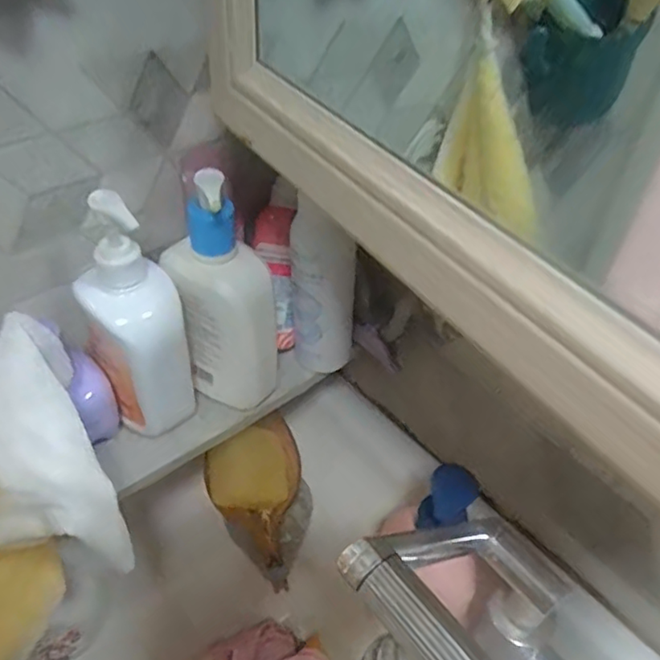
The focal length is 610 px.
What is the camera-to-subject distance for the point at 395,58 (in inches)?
18.79

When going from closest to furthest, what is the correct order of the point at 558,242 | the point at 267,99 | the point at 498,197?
1. the point at 267,99
2. the point at 498,197
3. the point at 558,242

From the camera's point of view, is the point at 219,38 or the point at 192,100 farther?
the point at 192,100

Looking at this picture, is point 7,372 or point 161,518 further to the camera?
point 161,518

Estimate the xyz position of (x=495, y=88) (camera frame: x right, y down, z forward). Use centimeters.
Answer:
(13.2, -19.3, 49.6)

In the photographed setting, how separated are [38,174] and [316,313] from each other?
211 mm

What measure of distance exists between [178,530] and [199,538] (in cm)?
2.2

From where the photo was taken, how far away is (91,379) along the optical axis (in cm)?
42.8

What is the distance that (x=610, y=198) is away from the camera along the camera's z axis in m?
0.732

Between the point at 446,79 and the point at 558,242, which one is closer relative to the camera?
the point at 446,79

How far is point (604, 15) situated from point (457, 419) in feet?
1.186

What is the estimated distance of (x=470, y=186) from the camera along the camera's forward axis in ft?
1.785

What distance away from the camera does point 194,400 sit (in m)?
0.475

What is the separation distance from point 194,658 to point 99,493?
294 mm

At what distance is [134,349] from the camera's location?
16.48 inches

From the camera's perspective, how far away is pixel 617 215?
2.486ft

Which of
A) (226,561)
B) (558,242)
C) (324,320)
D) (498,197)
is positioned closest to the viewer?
(324,320)

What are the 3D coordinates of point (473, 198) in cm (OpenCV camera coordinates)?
(12.7, -11.7, 54.9)

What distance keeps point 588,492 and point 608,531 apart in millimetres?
31

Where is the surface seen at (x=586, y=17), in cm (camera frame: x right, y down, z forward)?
(20.5, -25.1, 49.9)

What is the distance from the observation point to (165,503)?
0.573 m

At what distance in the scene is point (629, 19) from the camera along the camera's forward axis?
52.2 cm

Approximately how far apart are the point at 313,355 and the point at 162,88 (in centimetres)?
22.8
